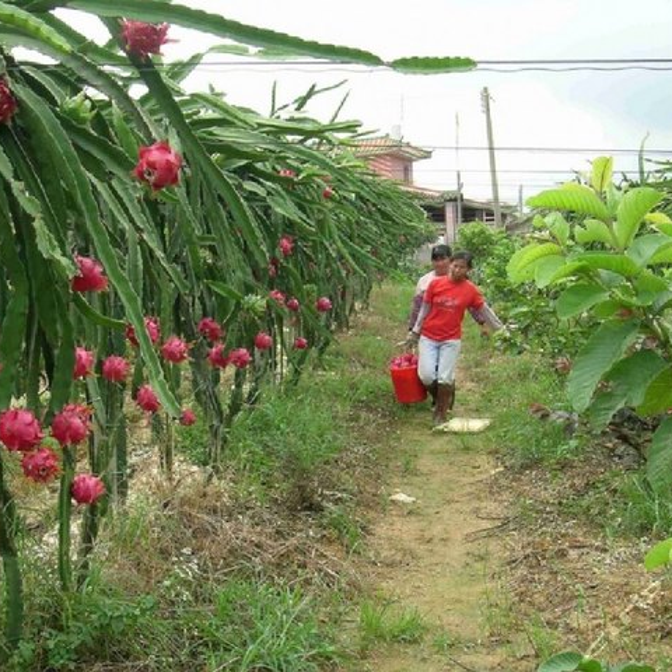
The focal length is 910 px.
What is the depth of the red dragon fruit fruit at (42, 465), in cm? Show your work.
Edges: (20, 464), (59, 464)
Physical span ≈ 7.9 cm
Span in pixels = 59 - 20 = 39 px
Distance = focal length × physical span / span in pixels = 910 × 7.9 / 39 = 184.3 cm
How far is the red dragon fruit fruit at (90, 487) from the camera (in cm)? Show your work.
Edges: (70, 489), (105, 489)
Physical span ≈ 8.8 cm
Span in pixels = 105 - 70 = 35 px
Distance = focal length × physical span / span in pixels = 910 × 8.8 / 35 = 228.8 cm
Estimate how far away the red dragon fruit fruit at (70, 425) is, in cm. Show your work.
Edges: (70, 404), (70, 446)
Physical span ≈ 8.9 cm
Span in pixels = 446 - 404 = 42 px
Distance = focal length × physical span / span in pixels = 910 × 8.9 / 42 = 192.8 cm
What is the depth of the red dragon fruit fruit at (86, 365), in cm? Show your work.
Edges: (82, 346), (82, 379)
Physical span ≈ 7.2 cm
Span in pixels = 379 - 346 = 33 px
Distance = focal length × physical span / span in pixels = 910 × 7.2 / 33 = 198.5 cm
